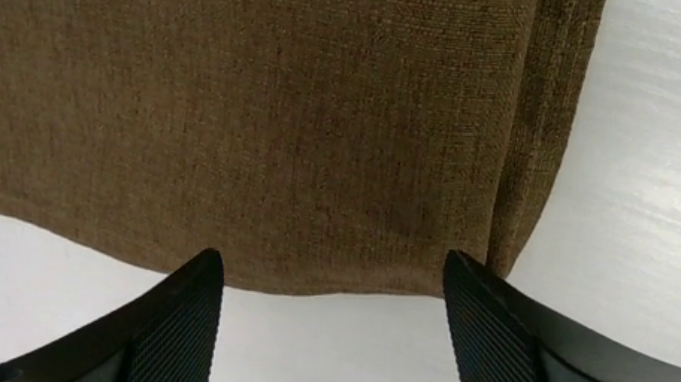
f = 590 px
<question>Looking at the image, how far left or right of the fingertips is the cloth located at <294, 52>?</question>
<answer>left: 0.4 inches</answer>
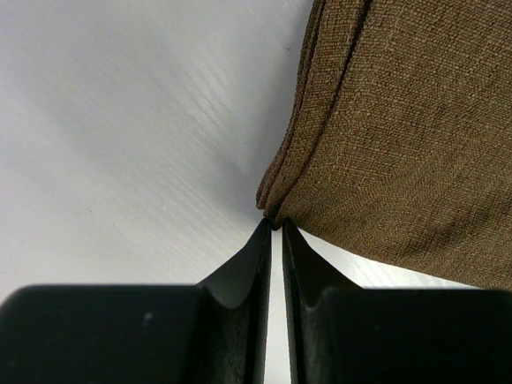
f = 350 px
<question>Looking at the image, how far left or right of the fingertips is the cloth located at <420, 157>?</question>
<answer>right: 2.2 inches</answer>
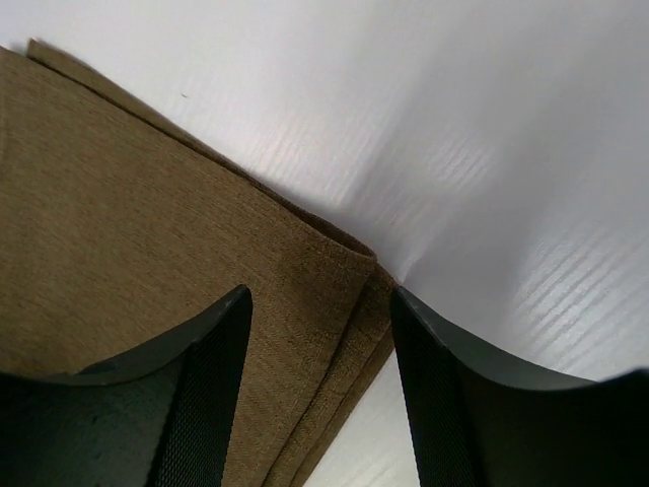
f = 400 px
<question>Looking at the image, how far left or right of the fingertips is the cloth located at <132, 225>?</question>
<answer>left: 3.8 inches</answer>
